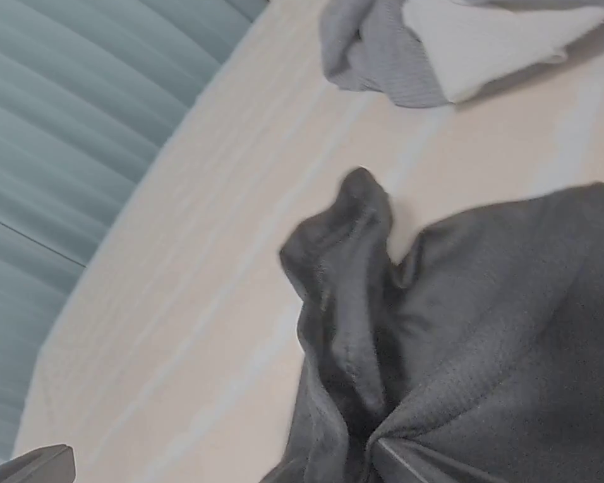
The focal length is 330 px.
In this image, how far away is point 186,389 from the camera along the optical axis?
20.2 centimetres

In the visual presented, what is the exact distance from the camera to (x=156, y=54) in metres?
1.078

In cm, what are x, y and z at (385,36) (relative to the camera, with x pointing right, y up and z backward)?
(5.8, 12.9, -19.8)

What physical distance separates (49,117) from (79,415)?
1.143m

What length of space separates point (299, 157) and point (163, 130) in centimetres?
111.3

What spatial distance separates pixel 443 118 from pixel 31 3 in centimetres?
142.7

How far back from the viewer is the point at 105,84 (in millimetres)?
1021

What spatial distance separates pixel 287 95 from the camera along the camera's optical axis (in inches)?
14.33

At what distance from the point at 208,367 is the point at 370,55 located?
237 millimetres

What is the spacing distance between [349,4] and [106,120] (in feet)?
3.830

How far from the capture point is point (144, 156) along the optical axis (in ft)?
3.841

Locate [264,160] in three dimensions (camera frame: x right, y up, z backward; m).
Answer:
(-0.034, 0.077, -0.312)

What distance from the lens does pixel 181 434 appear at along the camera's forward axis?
17.8 centimetres

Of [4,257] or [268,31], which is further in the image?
[4,257]

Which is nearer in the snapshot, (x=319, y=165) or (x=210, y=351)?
(x=210, y=351)

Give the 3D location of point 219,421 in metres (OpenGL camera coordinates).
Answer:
(-0.043, -0.101, -0.163)

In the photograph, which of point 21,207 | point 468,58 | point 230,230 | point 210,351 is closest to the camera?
point 468,58

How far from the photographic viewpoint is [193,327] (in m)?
0.240

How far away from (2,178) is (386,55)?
1406 millimetres

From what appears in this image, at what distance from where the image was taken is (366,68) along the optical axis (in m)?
0.224

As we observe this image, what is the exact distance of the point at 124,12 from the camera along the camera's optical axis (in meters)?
0.969

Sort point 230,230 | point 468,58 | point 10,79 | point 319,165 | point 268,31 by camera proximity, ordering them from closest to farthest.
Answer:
point 468,58, point 319,165, point 230,230, point 268,31, point 10,79

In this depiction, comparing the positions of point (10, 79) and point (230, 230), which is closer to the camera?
point (230, 230)
